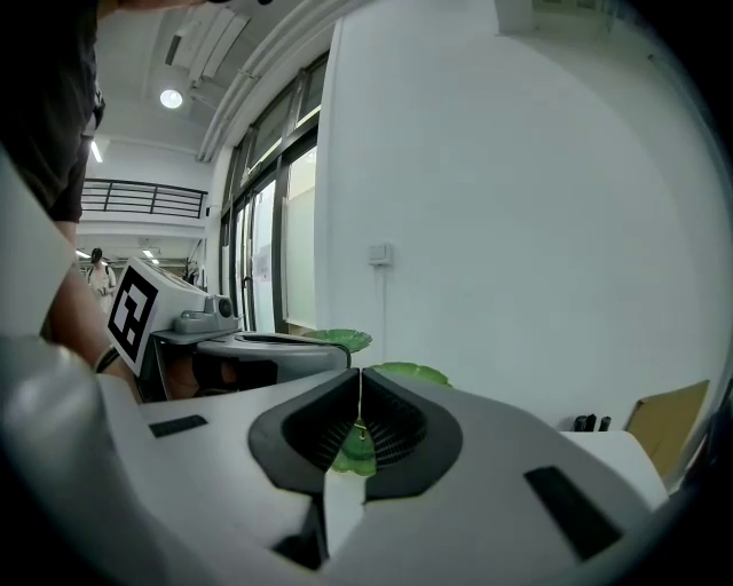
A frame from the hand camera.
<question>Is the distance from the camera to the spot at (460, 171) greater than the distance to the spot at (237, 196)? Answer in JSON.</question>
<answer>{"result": false}</answer>
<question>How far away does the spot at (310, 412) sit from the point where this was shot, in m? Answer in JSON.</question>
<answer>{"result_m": 0.063}</answer>
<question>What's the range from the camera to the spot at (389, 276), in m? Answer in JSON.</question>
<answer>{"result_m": 0.657}</answer>
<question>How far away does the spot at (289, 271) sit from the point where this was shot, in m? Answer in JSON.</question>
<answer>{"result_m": 1.639}</answer>
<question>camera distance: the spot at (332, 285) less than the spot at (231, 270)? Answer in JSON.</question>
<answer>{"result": true}</answer>
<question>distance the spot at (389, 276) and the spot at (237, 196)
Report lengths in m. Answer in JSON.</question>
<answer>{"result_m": 3.149}</answer>
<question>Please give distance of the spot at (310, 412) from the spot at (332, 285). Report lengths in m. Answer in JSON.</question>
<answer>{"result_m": 0.770}</answer>
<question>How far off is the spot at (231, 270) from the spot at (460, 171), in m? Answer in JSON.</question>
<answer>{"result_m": 3.378}</answer>
